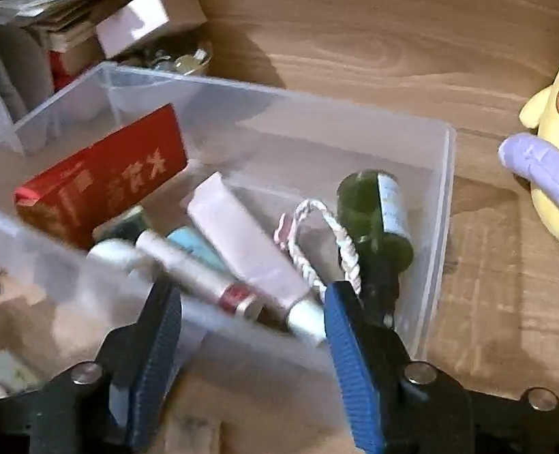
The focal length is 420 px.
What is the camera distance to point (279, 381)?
0.163 meters

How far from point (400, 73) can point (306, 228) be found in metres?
0.172

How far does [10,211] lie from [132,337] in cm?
20.4

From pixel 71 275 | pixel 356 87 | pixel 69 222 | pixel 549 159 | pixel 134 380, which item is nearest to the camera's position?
pixel 134 380

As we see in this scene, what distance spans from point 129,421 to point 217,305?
0.431 feet

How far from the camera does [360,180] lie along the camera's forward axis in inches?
9.38

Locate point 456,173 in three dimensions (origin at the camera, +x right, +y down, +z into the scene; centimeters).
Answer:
(14.1, -4.0, 31.1)

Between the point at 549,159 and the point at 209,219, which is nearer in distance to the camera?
the point at 549,159

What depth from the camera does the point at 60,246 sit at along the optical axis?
161 mm

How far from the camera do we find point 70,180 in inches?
8.62

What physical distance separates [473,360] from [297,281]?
0.351 ft

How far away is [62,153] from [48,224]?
0.078 metres

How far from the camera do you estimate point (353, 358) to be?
0.089m

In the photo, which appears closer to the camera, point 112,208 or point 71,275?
point 71,275

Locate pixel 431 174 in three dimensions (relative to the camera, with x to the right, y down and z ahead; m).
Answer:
(0.094, -0.031, 0.246)

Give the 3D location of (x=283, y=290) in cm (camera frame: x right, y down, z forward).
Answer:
(0.2, 3.3, 21.4)

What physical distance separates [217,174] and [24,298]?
15.5 centimetres

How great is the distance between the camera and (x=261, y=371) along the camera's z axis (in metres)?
0.161

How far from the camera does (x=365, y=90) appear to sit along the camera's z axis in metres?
0.358

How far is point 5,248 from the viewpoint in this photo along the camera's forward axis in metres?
0.196

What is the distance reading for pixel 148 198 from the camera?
11.46 inches

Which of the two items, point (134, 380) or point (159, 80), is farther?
point (159, 80)

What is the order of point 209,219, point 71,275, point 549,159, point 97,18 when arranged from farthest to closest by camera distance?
point 97,18 → point 209,219 → point 549,159 → point 71,275
